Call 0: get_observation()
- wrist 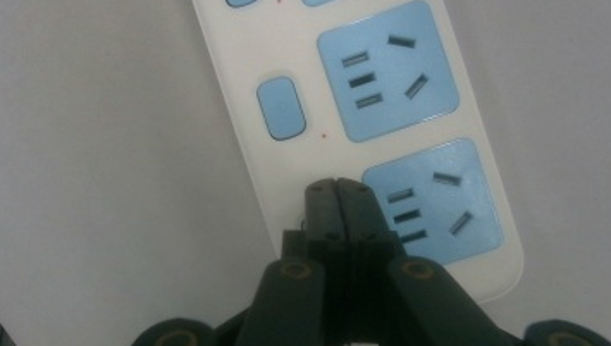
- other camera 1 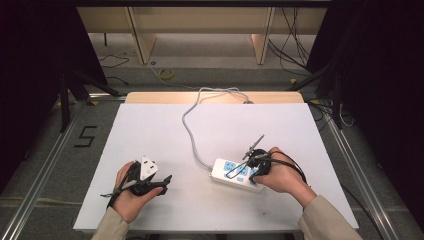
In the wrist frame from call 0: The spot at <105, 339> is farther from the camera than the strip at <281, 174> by 0.032 m.
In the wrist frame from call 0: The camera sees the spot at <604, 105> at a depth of 0.135 m.
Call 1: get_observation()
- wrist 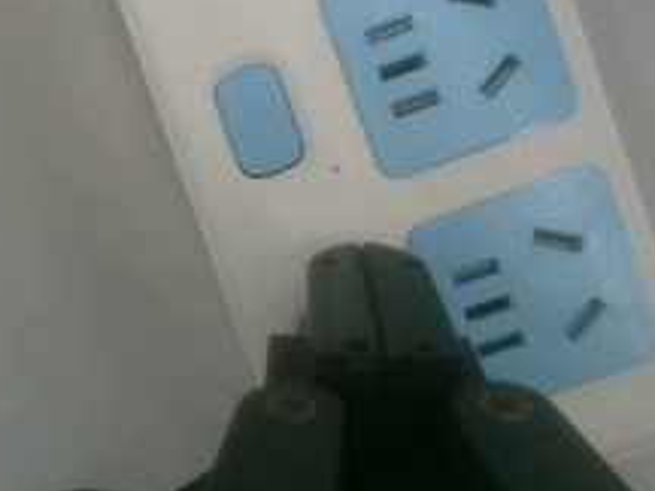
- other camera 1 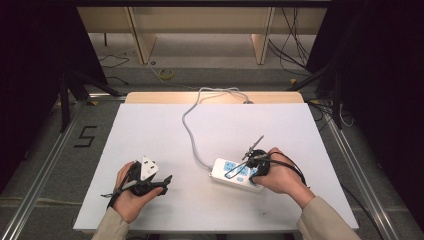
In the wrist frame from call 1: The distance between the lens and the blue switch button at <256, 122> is 0.109 m.
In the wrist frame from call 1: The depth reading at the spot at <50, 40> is 0.137 m.
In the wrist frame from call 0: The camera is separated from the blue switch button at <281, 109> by 0.112 m.
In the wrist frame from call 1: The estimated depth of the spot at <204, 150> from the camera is 0.110 m.
